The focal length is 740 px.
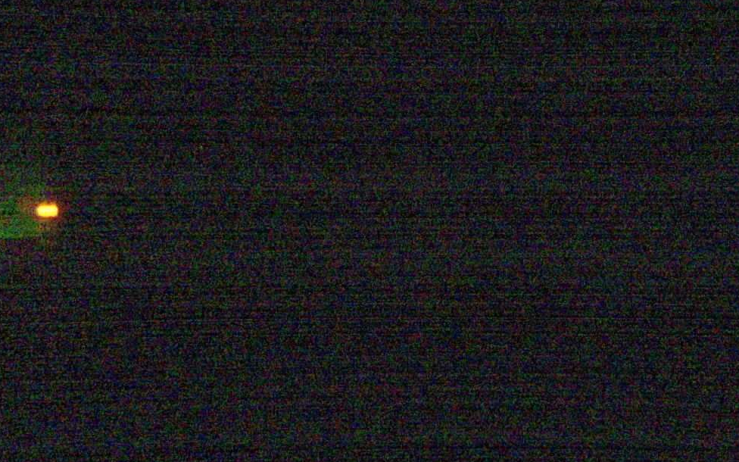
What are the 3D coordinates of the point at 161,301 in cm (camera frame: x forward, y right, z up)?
(1124, -293, -95)

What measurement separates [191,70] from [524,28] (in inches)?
506

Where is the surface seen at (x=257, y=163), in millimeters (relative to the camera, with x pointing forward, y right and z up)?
(24350, -3514, 2084)

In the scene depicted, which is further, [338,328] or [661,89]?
[661,89]

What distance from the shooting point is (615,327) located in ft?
27.3

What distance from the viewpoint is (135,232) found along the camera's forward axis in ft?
74.5

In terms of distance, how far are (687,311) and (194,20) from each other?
95.7ft

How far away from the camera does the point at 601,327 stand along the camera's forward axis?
838 centimetres

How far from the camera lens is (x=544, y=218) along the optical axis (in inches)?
686

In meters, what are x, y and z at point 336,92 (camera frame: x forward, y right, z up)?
(23.46, -0.98, 4.19)

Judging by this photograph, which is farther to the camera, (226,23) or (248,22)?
(226,23)

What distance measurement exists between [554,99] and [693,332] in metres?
12.1

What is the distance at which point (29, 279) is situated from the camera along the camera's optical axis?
14.6 metres

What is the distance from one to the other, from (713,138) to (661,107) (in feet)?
5.98

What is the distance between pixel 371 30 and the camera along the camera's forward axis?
27.1 meters

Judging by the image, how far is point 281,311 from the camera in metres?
10.1

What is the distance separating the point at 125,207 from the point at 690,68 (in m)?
20.0

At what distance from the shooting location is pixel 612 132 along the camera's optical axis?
17.8 m

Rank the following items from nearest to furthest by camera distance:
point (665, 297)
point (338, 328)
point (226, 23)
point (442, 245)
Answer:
point (338, 328)
point (665, 297)
point (442, 245)
point (226, 23)

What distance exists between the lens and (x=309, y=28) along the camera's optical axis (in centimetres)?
2762

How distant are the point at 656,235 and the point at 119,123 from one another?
20670 mm

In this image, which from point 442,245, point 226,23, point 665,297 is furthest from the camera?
point 226,23
